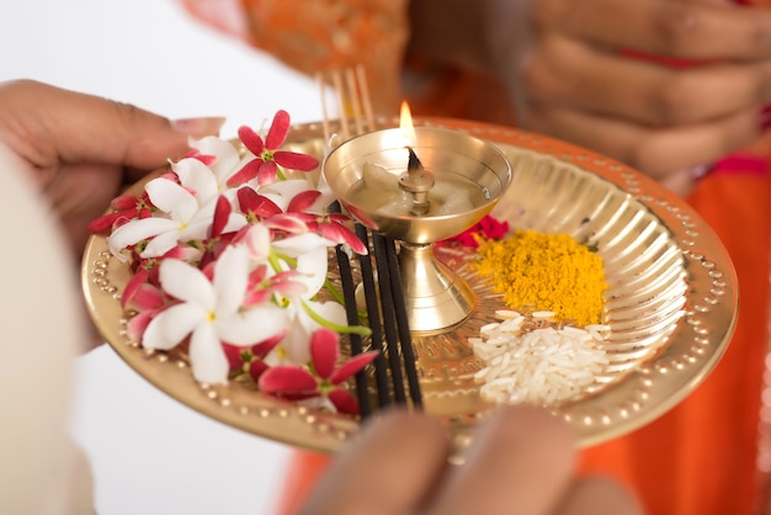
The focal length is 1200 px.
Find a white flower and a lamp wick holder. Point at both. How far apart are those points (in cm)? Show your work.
White flower: pixel (211, 313), depth ≈ 40.8 cm
Lamp wick holder: pixel (421, 206), depth ≈ 44.5 cm
Difference across the image ≈ 8.2 cm
Depth difference = 44.5 - 40.8 = 3.7 cm
Total distance = √(difference across the image² + depth difference²) = √(8.2² + 3.7²) = 9.0 cm
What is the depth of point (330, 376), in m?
0.406
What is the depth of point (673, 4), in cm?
60.8
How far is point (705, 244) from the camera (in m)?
0.479
